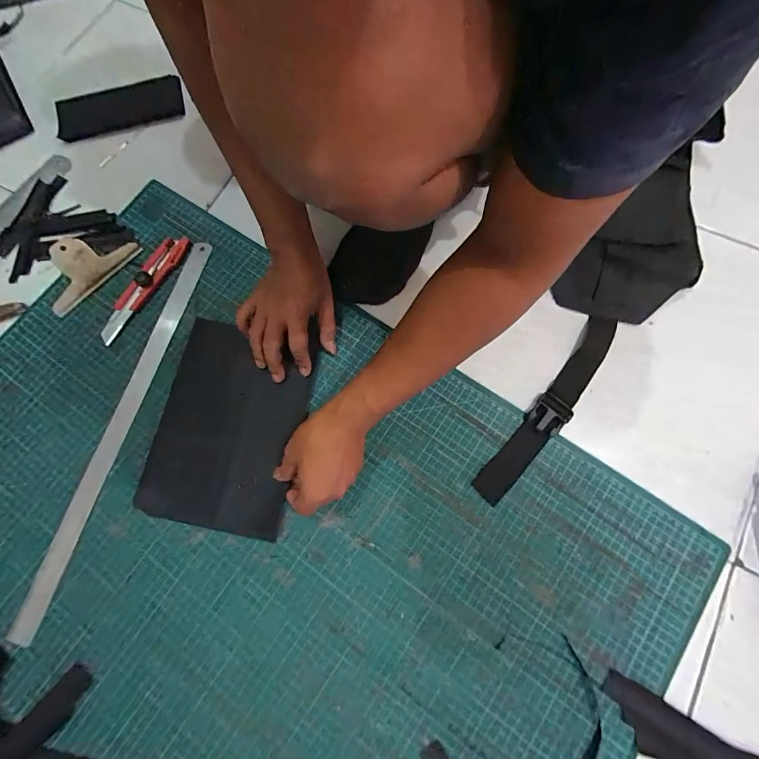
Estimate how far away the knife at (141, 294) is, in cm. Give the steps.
Edges: (185, 236), (100, 336)
True size across the line of sight ≈ 18.1 cm
Size in pixels = √((185 − 100)² + (336 − 236)²) = 131 px
Focal length ≈ 370 px
Distance = focal length × true size / size in pixels = 370 × 18.1 / 131 = 51.1 cm
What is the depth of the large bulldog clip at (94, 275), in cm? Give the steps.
Edges: (54, 313), (137, 242)
True size across the line of sight ≈ 15.0 cm
Size in pixels = √((137 − 54)² + (313 − 242)²) = 109 px
Distance = focal length × true size / size in pixels = 370 × 15.0 / 109 = 50.9 cm
